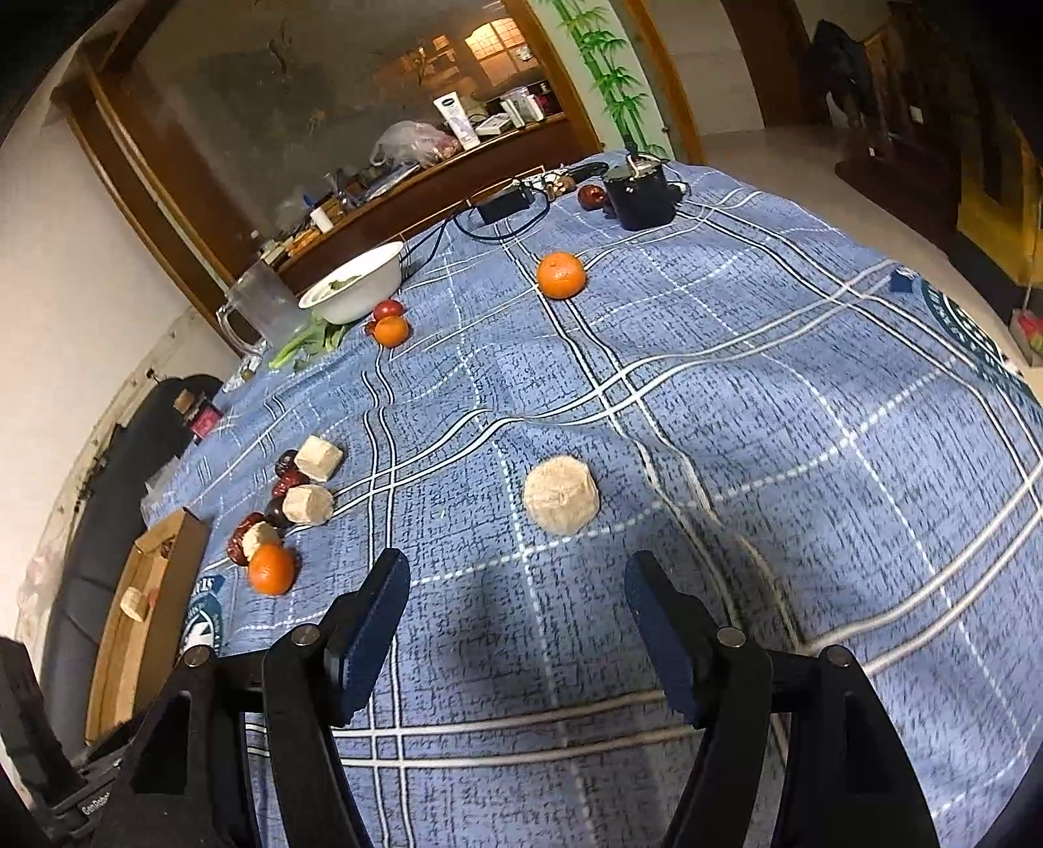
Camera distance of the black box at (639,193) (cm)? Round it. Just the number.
28

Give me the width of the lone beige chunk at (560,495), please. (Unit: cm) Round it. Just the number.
3

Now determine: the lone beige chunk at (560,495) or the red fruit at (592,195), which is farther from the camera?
red fruit

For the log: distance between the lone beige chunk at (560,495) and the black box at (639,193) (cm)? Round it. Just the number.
28

